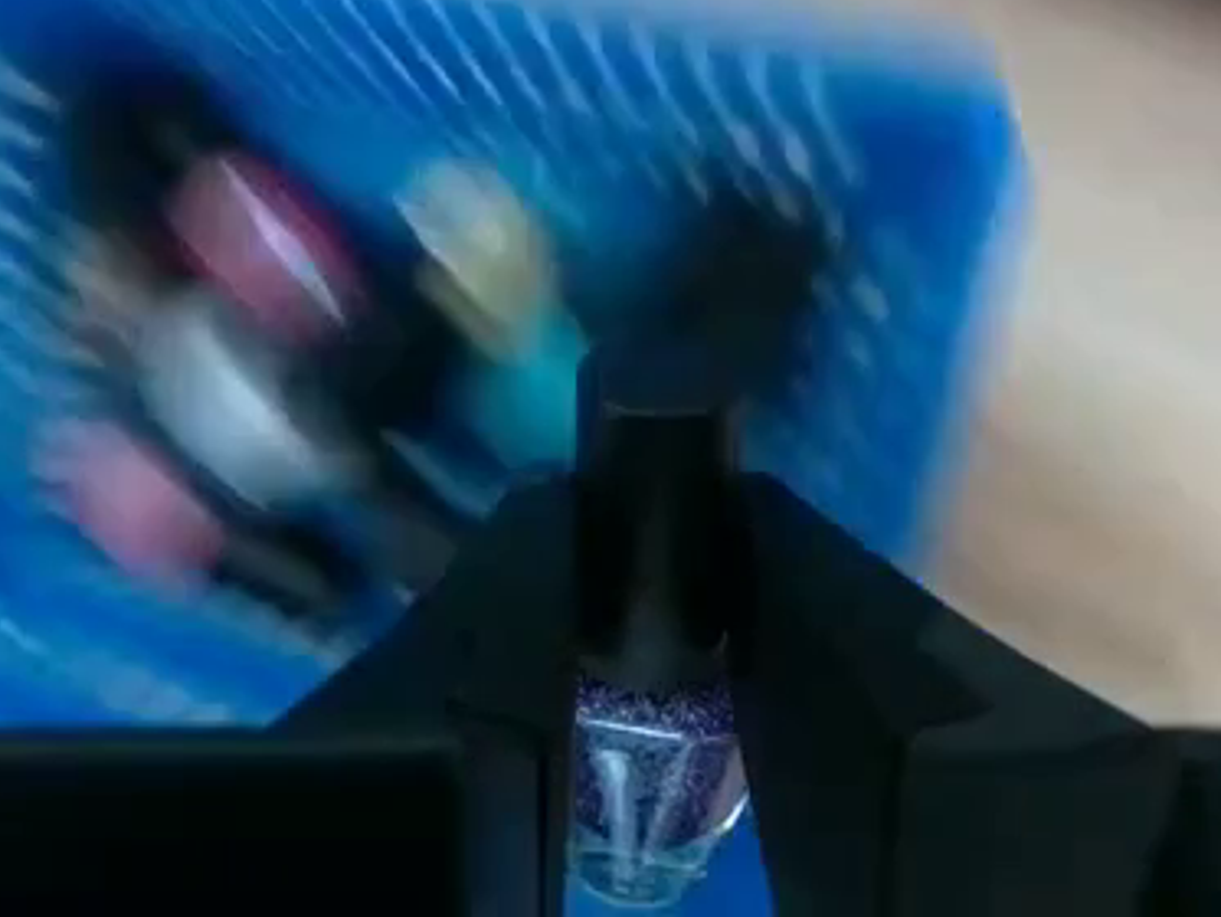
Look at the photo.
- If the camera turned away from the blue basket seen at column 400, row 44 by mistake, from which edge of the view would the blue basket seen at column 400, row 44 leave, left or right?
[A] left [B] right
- [A]
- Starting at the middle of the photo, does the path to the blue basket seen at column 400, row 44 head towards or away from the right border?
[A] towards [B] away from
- [B]
